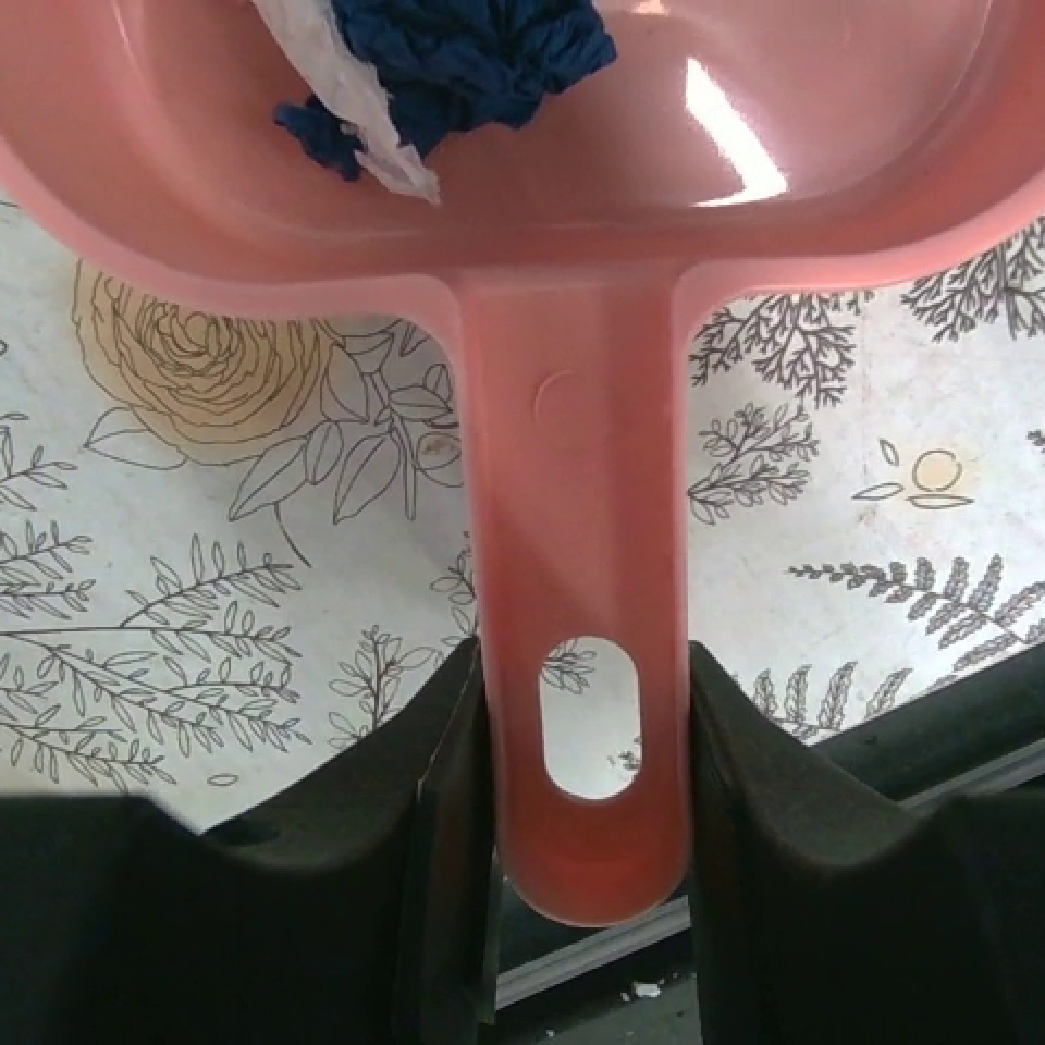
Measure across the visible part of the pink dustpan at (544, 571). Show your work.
Physical size ≈ 11.1 cm
Endpoints: (544, 105), (544, 911)
Apparent size = 911 - 105 = 806 px
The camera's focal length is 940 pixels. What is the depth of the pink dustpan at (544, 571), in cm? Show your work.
Depth = focal length · physical size / apparent size = 940 · 11.1 / 806 = 12.9 cm
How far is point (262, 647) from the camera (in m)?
0.163
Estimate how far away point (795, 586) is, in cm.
15.8
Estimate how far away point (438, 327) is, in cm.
11.0
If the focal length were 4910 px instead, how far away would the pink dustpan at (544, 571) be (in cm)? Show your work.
Depth = focal length · physical size / apparent size = 4910 · 11.1 / 806 = 67.6 cm
